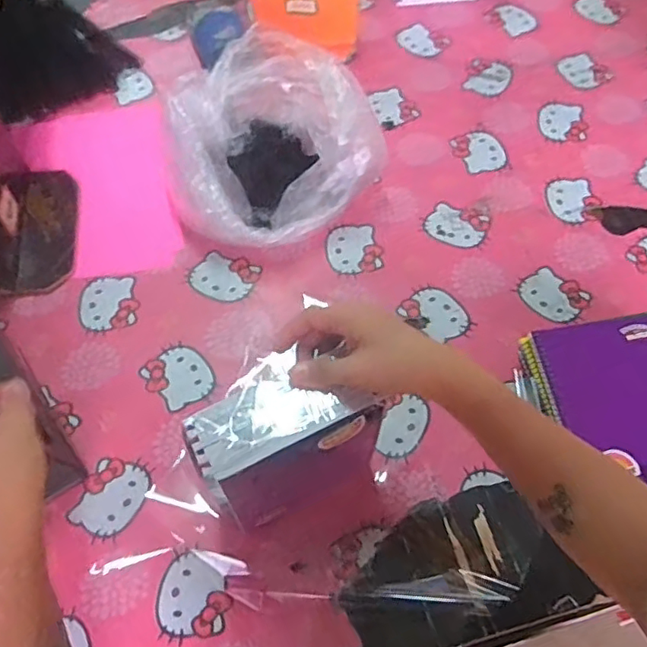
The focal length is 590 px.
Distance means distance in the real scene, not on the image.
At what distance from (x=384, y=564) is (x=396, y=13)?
917mm

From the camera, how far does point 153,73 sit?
99.5 cm

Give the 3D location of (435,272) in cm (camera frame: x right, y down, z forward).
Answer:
(14.8, -6.5, 79.1)

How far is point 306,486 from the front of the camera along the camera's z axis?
629mm

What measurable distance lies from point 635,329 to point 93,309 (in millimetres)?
658

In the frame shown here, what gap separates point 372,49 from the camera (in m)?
1.029

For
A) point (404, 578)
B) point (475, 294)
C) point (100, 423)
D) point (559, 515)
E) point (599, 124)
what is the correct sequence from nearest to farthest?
point (559, 515)
point (404, 578)
point (100, 423)
point (475, 294)
point (599, 124)

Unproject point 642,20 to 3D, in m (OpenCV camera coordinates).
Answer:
(0.564, -0.531, 1.089)

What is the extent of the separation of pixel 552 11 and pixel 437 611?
1.013 meters

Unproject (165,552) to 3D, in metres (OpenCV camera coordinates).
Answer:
(-0.166, 0.240, 0.608)

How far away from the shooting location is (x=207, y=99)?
798mm

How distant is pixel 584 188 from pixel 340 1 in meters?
0.467

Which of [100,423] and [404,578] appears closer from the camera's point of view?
[404,578]

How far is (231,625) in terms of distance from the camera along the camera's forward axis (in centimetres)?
57.1

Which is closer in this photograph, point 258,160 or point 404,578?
point 404,578

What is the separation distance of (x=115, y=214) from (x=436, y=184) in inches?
17.83

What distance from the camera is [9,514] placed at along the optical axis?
40.2 centimetres

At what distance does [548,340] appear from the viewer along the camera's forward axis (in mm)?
668

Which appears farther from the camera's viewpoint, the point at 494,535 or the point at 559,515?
the point at 494,535

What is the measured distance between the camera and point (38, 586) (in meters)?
0.397

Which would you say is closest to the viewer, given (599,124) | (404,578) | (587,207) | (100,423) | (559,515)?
(559,515)

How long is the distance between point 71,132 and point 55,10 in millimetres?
299

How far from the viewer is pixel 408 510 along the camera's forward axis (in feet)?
2.059
